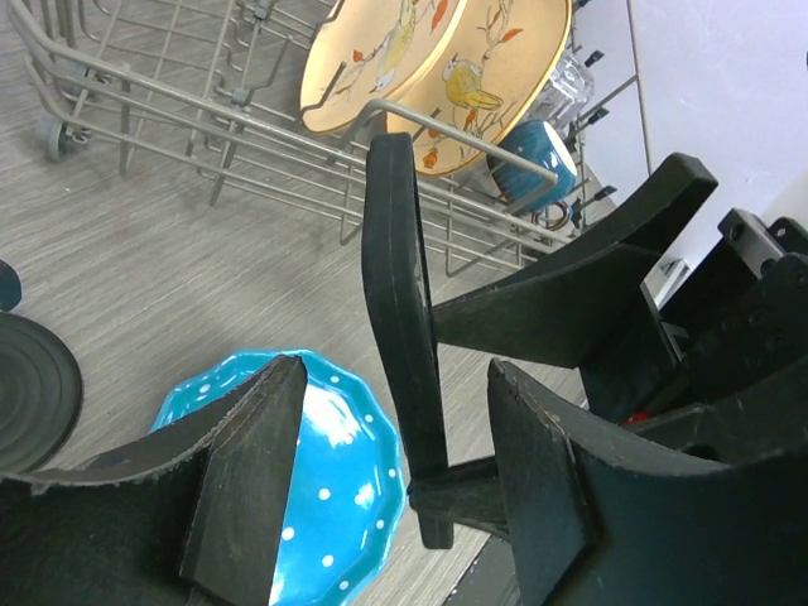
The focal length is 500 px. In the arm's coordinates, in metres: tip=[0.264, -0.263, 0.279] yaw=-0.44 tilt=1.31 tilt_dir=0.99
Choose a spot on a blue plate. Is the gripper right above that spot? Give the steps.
Blue plate: at (346, 493)
Spot straight below the gripper: (230, 452)
Offset right in the image ~ 0.088 m
Offset up in the image ~ -0.027 m
Image right, in the arm's axes = (cos(yaw), sin(yaw)) = (cos(-0.44), sin(-0.44)) = (0.905, -0.426)
Image up, in the arm's axes = (-sin(yaw), cos(yaw)) = (0.426, 0.905)
Move = offset right * image right + offset up * image up = 0.088 * (0.905, -0.426) + (-0.027) * (0.426, 0.905) = (0.068, -0.062) m
New position = tip + move = (0.264, -0.263) + (0.068, -0.062) = (0.332, -0.325) m
Distance to move = sqrt(0.068**2 + (-0.062)**2) = 0.092 m
Lined up (within 0.02 m)? 0.092 >= 0.02, so no
